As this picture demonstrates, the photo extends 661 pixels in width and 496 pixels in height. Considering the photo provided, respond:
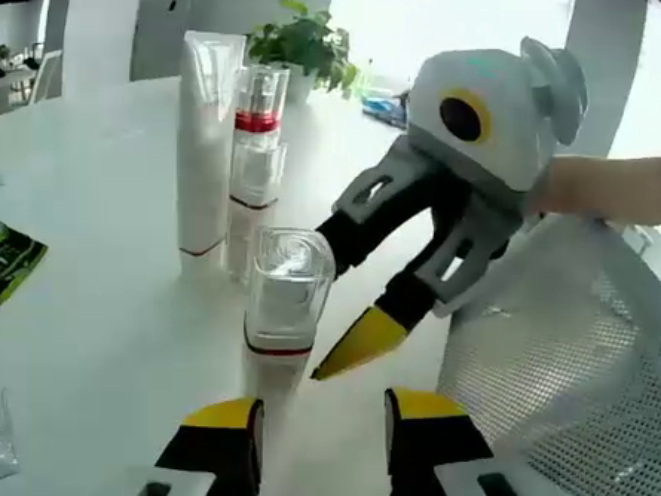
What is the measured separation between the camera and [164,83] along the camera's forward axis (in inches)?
35.01

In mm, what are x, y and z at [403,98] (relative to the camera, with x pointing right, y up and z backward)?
(277, 562, -1072)

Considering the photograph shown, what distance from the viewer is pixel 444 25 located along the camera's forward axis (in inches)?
72.35

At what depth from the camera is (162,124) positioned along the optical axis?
0.538 meters

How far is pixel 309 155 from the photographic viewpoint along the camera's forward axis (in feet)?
1.812

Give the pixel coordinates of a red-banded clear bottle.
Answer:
(257, 153)

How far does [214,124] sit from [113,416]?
193 millimetres

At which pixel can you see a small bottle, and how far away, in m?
(285, 291), 0.108 m

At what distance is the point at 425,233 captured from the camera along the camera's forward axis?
16.31 inches

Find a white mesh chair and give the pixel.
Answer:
[583,382]

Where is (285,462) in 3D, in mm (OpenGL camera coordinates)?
(-25, -124, -150)

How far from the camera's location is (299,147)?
1.880 feet

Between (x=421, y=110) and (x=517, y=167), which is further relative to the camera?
(x=421, y=110)

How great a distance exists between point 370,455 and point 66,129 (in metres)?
0.725

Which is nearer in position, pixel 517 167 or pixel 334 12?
pixel 517 167

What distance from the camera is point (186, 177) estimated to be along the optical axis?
0.604 ft

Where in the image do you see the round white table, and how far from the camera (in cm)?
(91, 337), 16.9 cm

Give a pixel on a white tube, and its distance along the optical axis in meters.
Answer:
[207, 137], 0.176 meters

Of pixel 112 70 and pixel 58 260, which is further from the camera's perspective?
pixel 112 70

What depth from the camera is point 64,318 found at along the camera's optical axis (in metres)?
0.169

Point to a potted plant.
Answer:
(308, 46)

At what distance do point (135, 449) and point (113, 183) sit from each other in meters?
0.330

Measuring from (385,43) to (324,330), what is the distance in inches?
98.64
